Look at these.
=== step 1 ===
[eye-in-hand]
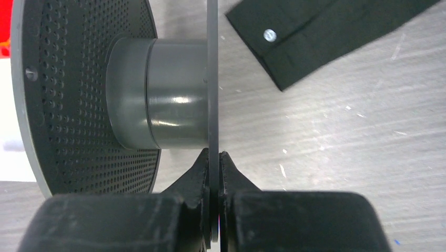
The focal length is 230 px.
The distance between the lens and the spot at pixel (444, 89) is 24.7 cm.
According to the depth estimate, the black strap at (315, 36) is 24.7 cm from the camera.
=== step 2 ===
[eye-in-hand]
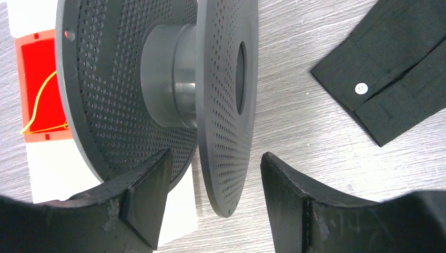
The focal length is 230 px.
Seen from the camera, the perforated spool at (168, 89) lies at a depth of 14.4 cm.
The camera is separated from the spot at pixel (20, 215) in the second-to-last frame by 33.0 cm.
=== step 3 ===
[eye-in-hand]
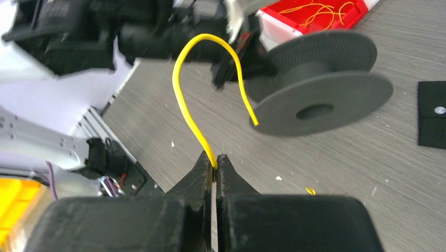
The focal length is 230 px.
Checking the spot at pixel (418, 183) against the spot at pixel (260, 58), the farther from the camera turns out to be the spot at pixel (418, 183).
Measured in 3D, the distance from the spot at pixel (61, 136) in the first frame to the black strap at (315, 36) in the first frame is 25.0 cm.
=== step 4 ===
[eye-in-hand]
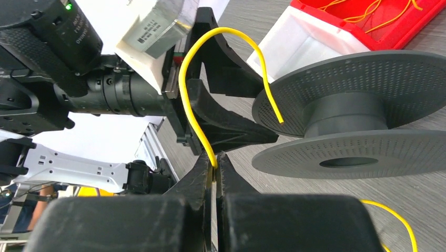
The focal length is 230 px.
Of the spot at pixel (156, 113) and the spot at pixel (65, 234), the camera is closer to the spot at pixel (65, 234).
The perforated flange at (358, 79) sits 19.7 cm from the camera.
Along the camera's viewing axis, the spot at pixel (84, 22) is 16.1 cm out.
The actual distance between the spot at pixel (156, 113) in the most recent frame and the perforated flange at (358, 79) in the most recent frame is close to 18.2 cm.
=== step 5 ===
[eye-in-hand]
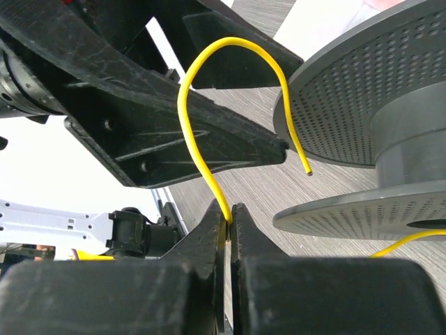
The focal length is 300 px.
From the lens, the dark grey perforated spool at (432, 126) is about 14.3 cm away.
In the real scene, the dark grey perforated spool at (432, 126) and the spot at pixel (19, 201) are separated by 89.3 cm, point to point.
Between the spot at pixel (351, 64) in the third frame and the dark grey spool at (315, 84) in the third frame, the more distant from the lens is the spot at pixel (351, 64) in the third frame.
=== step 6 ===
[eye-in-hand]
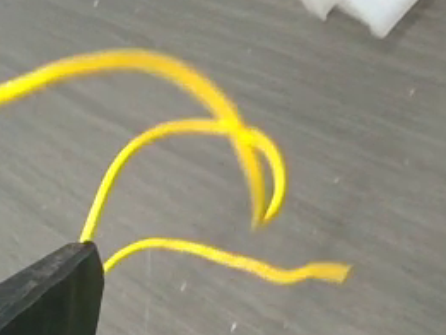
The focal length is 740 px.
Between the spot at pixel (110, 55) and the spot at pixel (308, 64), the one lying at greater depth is the spot at pixel (110, 55).
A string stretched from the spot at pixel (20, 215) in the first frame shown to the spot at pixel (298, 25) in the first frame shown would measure 45.5 cm.
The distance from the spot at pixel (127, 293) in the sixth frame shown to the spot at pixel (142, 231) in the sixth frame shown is 3.1 cm.
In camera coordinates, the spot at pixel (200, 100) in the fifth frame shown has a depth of 12.5 cm.
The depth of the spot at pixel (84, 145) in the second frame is 11.2 cm.
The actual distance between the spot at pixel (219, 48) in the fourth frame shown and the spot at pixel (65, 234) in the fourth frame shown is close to 19.4 cm.
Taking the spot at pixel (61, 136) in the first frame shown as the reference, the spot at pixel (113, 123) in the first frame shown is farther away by 3.9 cm.
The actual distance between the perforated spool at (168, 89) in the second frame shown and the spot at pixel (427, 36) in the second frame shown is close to 25.8 cm.
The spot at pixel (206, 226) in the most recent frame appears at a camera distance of 35.3 cm.
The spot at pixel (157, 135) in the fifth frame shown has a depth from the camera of 14.5 cm.
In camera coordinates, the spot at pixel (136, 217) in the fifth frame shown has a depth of 55.7 cm.
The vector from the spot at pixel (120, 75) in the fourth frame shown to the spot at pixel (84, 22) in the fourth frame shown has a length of 4.4 cm.
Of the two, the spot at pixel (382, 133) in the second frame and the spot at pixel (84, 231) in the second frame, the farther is the spot at pixel (382, 133) in the second frame.
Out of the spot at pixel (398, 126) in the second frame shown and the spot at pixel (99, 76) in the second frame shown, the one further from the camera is the spot at pixel (398, 126) in the second frame shown.
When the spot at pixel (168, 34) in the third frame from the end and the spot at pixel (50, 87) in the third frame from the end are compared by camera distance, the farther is the spot at pixel (50, 87) in the third frame from the end.
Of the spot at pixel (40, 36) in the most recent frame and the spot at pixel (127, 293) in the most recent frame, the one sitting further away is the spot at pixel (40, 36) in the most recent frame.
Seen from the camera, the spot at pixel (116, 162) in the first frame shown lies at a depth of 15.3 cm.
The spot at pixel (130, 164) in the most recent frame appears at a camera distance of 39.5 cm.
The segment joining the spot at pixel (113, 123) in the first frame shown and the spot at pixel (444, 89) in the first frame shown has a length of 33.3 cm.
